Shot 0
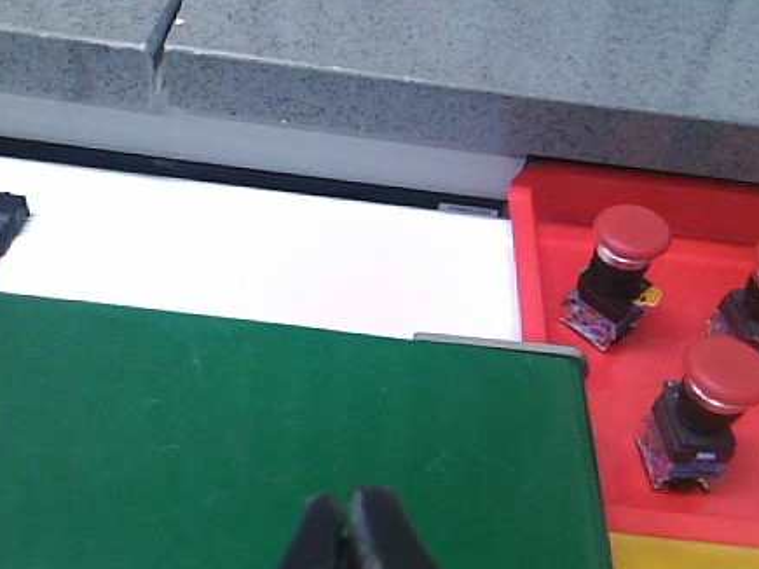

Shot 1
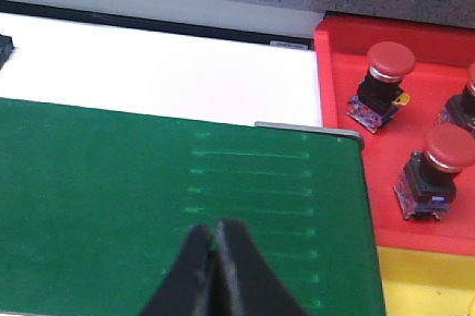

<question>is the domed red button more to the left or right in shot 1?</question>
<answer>right</answer>
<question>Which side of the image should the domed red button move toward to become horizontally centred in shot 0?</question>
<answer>left</answer>
